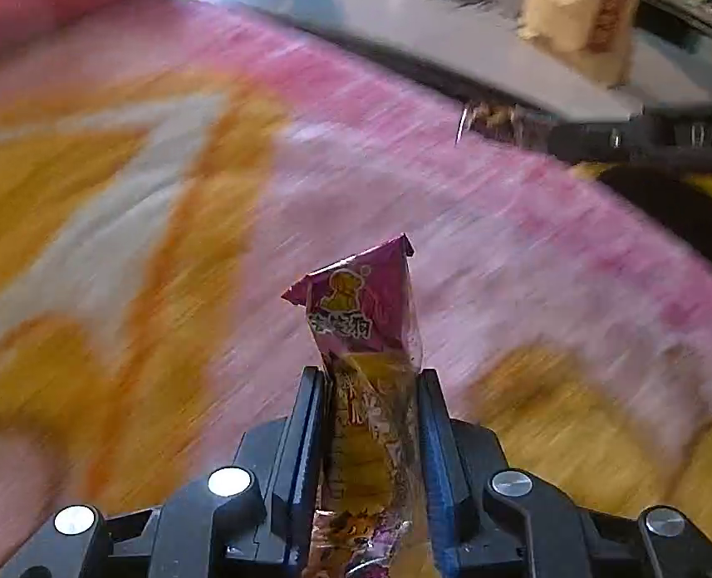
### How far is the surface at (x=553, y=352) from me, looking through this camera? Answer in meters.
It's about 0.190 meters away.

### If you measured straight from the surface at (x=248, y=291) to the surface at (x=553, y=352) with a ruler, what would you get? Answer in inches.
4.8 inches or so.

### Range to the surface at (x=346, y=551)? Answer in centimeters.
Maybe 9.2 centimeters.

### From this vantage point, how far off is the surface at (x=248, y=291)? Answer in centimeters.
About 19.5 centimeters from the camera.

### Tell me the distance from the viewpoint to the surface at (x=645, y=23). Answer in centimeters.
Estimated at 146.7 centimeters.

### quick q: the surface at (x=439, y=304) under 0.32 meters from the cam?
yes

